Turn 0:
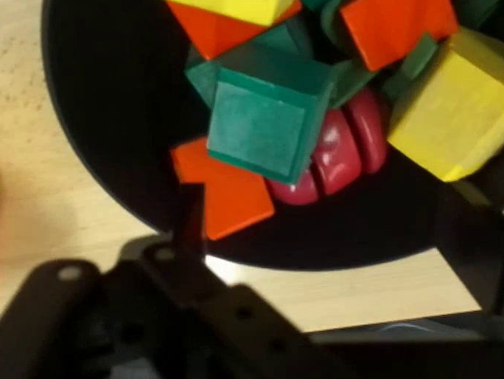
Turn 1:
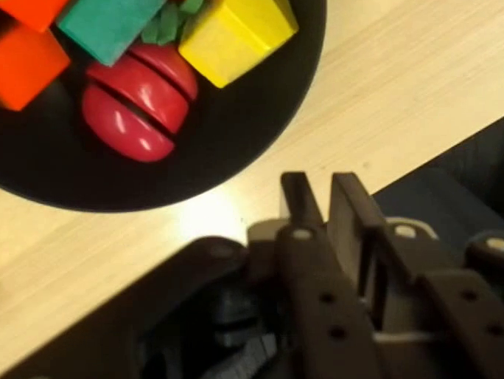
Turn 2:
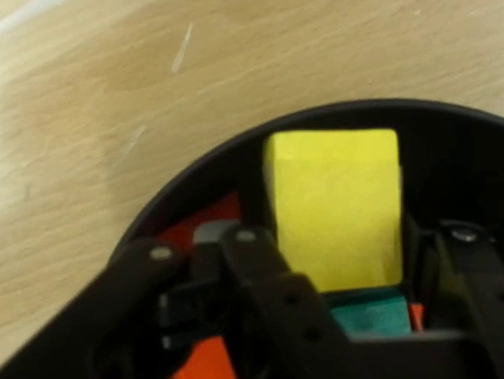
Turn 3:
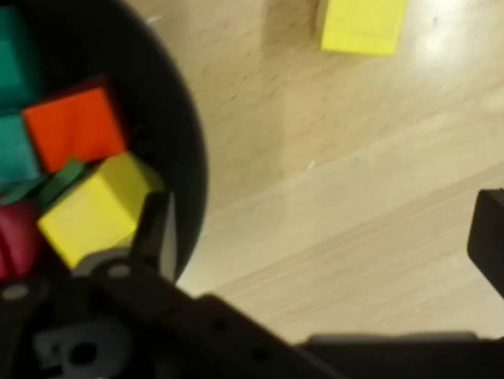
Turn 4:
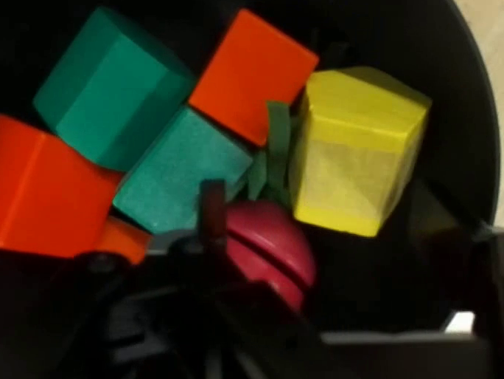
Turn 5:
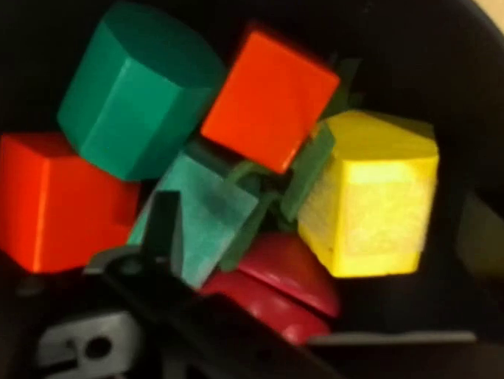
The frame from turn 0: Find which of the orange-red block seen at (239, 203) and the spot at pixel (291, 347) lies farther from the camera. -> The orange-red block seen at (239, 203)
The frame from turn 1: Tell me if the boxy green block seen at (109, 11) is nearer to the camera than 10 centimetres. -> No
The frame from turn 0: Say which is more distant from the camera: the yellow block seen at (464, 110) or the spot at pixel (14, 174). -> The spot at pixel (14, 174)
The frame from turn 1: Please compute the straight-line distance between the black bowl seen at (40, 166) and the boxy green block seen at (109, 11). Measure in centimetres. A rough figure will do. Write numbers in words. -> Seven centimetres
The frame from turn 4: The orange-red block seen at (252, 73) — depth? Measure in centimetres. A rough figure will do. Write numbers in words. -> Sixteen centimetres
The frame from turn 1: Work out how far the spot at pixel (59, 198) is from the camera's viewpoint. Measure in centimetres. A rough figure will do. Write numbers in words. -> Twenty-three centimetres
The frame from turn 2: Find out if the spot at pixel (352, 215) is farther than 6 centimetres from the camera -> Yes
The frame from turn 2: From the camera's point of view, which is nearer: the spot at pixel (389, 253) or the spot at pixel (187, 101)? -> The spot at pixel (389, 253)
